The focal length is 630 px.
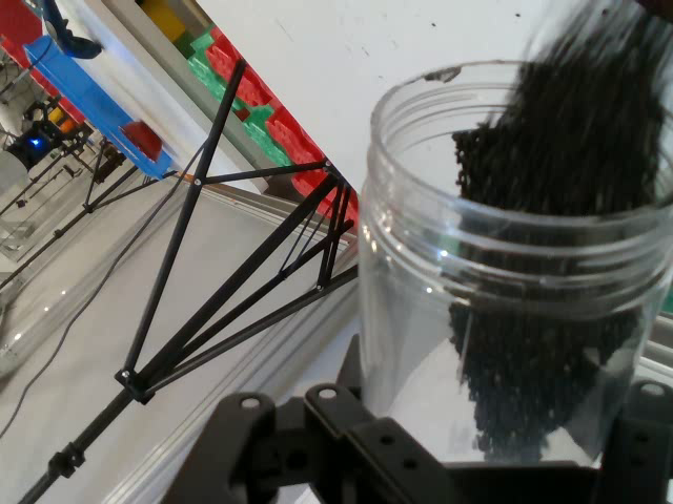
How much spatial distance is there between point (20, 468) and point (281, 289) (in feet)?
4.08

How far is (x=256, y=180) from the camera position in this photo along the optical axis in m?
1.32

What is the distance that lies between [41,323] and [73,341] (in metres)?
0.56

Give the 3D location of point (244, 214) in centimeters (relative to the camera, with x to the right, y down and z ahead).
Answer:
(-29.7, -12.3, 206.4)

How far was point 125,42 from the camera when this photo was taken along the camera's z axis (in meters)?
1.21

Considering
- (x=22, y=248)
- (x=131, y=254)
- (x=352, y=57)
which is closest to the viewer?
(x=352, y=57)

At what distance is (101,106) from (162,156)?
8.67 inches

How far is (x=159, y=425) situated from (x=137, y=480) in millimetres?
311

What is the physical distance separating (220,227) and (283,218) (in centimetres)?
58.6

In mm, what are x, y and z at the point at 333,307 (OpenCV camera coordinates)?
(-4, 100, 1156)

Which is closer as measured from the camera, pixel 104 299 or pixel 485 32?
pixel 485 32

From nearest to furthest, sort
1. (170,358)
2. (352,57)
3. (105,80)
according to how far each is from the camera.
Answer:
(352,57), (170,358), (105,80)

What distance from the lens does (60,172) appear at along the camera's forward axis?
4.30 meters

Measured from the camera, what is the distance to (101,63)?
1559 millimetres

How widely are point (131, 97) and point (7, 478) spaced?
1311mm

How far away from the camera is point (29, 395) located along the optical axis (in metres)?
2.42

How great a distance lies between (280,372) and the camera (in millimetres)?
1107

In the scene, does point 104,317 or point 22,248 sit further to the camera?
point 22,248

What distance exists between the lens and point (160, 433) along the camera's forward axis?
4.237 feet

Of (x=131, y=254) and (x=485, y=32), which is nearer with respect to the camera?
(x=485, y=32)

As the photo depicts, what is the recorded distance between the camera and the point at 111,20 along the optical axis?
1.19 meters

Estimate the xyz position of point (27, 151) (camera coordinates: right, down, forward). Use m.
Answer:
(-0.754, -0.248, 1.572)

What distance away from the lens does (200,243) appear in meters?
2.19
